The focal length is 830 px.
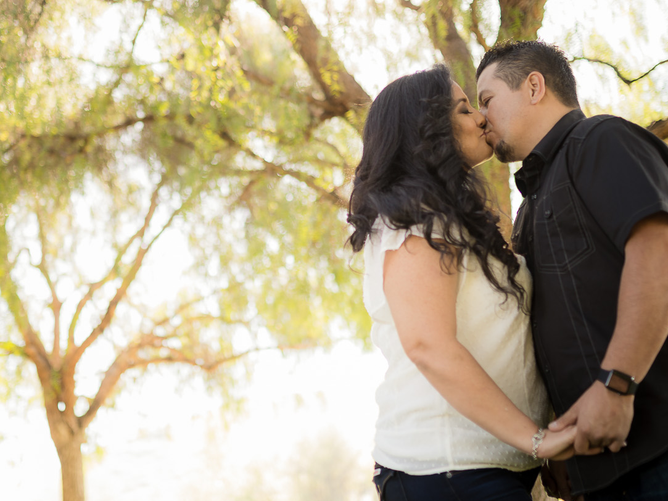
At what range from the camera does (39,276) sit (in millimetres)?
12249

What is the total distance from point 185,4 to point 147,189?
3670 millimetres

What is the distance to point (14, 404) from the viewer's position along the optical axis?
13.6 meters

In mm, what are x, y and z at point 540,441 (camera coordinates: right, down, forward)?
(382, 357, 1668)

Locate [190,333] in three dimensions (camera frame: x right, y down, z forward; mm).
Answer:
(-2226, 1285, 12864)

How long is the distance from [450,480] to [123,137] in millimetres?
6814

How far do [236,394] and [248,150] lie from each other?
659 centimetres

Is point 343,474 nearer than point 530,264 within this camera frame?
No

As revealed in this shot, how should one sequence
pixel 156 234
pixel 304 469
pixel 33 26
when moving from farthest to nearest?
pixel 304 469 → pixel 156 234 → pixel 33 26

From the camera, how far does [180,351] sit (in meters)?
12.9

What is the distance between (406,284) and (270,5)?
4554mm

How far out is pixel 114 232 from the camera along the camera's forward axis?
10730 millimetres

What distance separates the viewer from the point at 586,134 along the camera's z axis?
1850mm

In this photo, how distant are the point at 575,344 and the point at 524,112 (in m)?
0.59

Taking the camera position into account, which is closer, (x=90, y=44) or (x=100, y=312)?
(x=90, y=44)

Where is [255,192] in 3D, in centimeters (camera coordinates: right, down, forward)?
(-77, -56, 801)

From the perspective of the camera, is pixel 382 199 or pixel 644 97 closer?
pixel 382 199

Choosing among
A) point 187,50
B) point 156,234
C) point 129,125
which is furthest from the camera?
point 156,234

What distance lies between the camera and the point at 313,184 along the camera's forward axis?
715cm

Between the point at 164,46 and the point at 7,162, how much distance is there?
5.99ft

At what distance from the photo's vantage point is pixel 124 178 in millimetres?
8689

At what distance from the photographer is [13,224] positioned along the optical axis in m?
9.92

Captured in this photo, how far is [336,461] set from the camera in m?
48.5
